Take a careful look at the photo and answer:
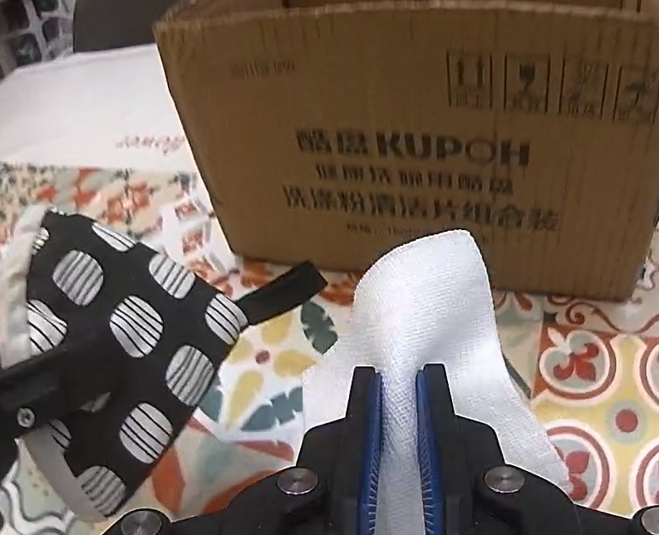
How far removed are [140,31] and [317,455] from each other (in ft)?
2.633

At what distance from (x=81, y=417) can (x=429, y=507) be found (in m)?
0.102

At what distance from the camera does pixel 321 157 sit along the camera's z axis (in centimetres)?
23.2

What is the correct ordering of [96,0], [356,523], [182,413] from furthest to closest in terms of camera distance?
[96,0], [182,413], [356,523]

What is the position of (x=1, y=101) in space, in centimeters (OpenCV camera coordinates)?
(-58.4, -27.5, 72.9)

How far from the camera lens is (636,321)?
0.228 metres

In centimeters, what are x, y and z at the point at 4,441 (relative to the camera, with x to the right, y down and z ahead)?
(-7.7, 4.0, 9.7)

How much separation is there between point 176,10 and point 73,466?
0.675ft

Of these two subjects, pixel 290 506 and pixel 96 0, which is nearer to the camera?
pixel 290 506

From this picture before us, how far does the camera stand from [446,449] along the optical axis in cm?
8.7

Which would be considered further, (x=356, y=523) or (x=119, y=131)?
(x=119, y=131)

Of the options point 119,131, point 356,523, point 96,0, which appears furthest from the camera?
point 96,0

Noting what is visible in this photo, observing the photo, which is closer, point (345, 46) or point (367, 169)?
point (345, 46)

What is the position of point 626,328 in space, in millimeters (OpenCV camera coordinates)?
(149, 33, 227)

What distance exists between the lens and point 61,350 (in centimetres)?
12.8

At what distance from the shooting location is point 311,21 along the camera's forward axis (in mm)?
181

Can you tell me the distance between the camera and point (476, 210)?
0.733 feet

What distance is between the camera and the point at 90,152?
484 millimetres

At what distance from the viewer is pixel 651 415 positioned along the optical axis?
193 mm

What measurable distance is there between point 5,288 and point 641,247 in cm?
25.1

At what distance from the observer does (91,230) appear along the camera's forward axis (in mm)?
157

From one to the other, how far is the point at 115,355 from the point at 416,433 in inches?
3.51

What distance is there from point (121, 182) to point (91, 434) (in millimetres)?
337
